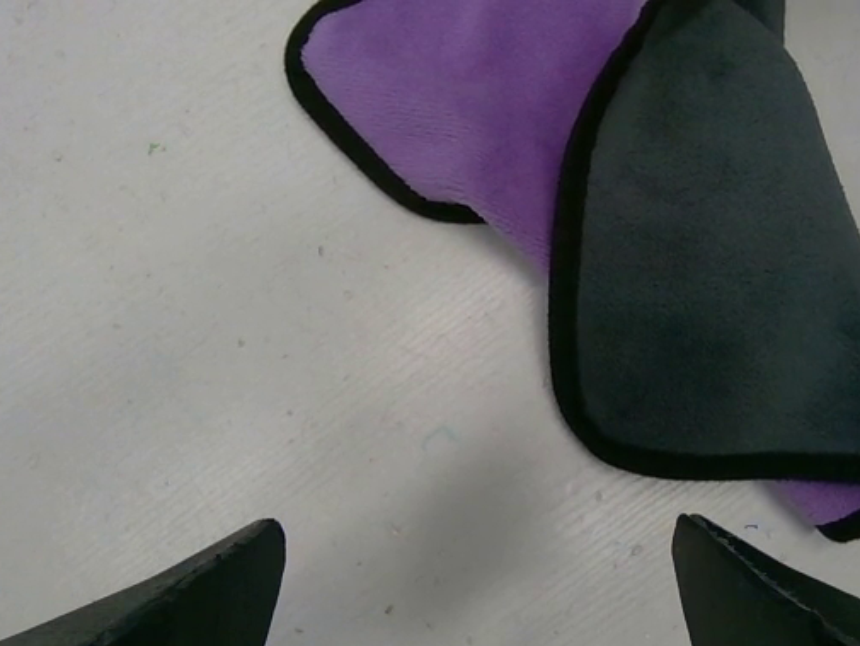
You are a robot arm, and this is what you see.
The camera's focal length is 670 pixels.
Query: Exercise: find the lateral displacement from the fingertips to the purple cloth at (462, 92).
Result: Left: 1.1 centimeters.
